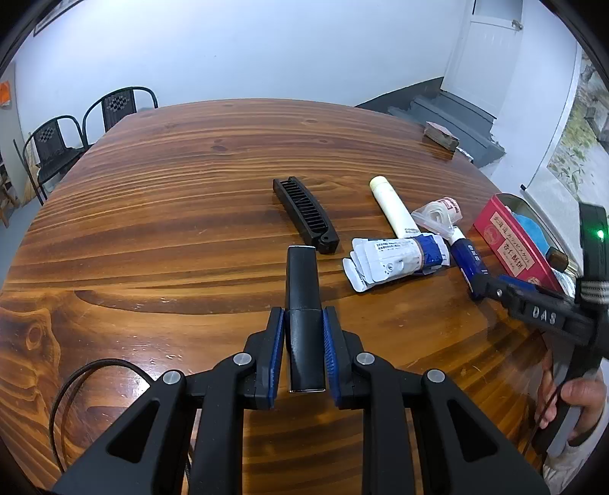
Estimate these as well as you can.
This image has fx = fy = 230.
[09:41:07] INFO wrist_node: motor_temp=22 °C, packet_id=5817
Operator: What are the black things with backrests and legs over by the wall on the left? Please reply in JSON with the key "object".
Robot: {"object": "chairs"}
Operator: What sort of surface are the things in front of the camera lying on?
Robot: They are lying on a glossy brown wooden table with a visible grain.
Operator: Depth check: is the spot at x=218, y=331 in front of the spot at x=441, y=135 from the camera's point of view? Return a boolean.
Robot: True
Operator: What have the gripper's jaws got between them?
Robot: A slim black rectangular object
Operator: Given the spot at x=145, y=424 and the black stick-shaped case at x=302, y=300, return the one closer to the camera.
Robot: The spot at x=145, y=424
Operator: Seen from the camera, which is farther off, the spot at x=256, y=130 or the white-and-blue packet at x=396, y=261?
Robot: The spot at x=256, y=130
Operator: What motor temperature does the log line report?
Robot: The log line reports a motor temperature of 22 °C.
